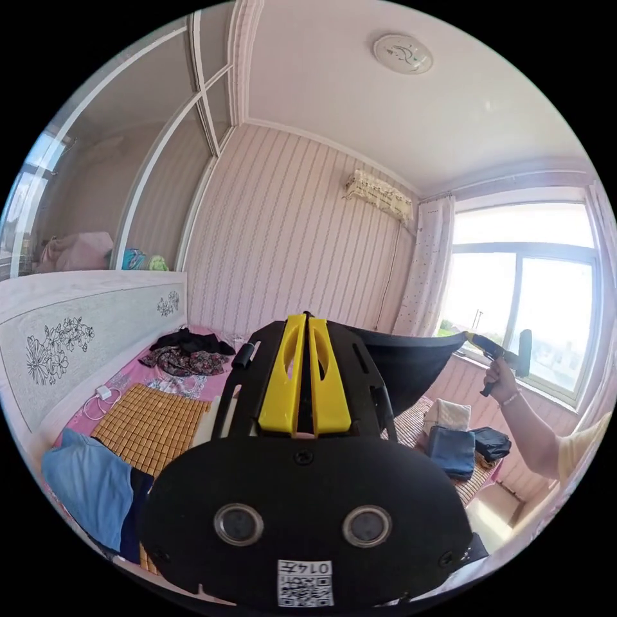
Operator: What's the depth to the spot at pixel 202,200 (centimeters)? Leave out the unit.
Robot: 151.1
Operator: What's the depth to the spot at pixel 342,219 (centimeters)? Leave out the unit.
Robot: 204.1
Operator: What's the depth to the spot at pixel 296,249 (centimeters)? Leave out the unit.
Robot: 196.5
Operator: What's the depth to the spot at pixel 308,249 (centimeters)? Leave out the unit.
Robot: 200.1
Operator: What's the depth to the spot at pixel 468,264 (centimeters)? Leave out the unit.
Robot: 179.6
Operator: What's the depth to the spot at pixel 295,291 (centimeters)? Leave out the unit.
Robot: 205.5
